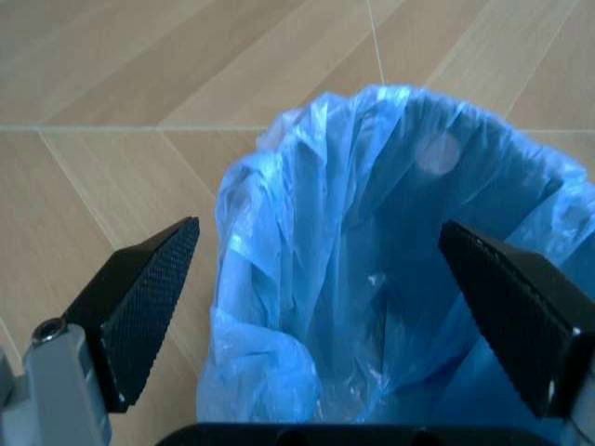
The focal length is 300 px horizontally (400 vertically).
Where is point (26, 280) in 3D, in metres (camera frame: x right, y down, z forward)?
(-0.378, 0.058, 0.427)

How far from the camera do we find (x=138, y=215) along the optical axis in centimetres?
47.4

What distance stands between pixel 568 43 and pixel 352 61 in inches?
19.71

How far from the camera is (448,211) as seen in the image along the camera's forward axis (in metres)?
0.25

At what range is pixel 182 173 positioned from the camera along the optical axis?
511 millimetres

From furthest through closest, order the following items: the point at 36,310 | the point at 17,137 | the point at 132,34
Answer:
the point at 132,34 → the point at 17,137 → the point at 36,310

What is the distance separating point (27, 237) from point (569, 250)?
63.1cm

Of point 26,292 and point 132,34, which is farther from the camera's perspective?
point 132,34

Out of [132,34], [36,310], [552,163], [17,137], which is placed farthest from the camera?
[132,34]

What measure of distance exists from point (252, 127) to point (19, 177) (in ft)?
1.26

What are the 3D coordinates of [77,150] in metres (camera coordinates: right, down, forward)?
(-0.373, -0.097, 0.520)

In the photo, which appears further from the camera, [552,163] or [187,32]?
[187,32]

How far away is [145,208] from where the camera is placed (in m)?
0.48

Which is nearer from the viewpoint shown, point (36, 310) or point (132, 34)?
point (36, 310)

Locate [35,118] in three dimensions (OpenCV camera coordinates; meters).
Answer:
(-0.465, -0.144, 0.544)

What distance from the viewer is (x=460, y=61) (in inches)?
25.45

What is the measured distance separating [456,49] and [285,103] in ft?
1.31

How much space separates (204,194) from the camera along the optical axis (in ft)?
1.62

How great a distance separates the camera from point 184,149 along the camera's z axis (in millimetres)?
531

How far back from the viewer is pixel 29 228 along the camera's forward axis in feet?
1.51

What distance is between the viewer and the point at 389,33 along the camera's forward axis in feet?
2.21

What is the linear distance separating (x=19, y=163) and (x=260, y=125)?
0.41 metres

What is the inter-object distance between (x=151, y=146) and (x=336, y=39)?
41.6 centimetres
